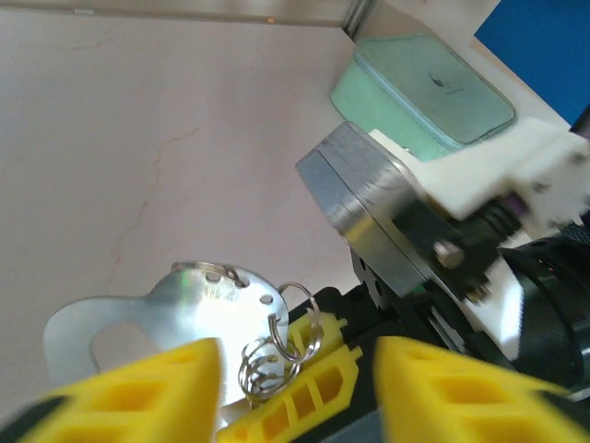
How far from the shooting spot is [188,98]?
452 millimetres

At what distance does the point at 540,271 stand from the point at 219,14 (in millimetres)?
638

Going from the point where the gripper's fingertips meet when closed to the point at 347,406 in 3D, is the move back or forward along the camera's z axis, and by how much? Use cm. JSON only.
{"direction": "forward", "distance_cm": 2.1}

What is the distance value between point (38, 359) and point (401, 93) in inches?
18.46

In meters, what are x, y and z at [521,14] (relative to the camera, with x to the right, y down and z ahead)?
(0.355, -0.324, 0.564)

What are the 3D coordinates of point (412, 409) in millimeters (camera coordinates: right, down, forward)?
(23, 37, 71)

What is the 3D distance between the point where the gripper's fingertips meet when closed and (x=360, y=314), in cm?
5.2

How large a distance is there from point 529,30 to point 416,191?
64.9cm

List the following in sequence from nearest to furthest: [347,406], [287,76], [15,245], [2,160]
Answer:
[347,406]
[15,245]
[2,160]
[287,76]

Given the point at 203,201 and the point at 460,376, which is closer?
the point at 460,376

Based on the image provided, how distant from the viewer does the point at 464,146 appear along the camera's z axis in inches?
18.18

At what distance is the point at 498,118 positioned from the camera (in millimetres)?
549

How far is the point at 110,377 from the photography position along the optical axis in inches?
2.85

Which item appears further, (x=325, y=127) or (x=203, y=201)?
(x=325, y=127)

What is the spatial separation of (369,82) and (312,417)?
466 millimetres

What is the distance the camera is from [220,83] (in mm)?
493

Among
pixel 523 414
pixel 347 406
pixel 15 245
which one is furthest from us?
pixel 15 245

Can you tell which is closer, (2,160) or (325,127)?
(2,160)

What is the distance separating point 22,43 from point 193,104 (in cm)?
19.3

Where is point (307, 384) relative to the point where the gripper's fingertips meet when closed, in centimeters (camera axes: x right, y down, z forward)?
(0.3, 2.3, 3.4)

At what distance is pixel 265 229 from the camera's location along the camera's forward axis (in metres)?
0.382

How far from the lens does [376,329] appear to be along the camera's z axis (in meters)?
0.129

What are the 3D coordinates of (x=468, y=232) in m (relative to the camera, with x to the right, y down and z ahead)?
(0.044, 0.003, 0.091)

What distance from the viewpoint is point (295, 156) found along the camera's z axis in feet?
1.523

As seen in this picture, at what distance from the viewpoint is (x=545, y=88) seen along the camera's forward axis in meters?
0.565

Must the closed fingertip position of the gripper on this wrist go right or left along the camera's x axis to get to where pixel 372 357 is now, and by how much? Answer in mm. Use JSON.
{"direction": "right", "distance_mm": 24}

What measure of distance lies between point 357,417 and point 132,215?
0.289m
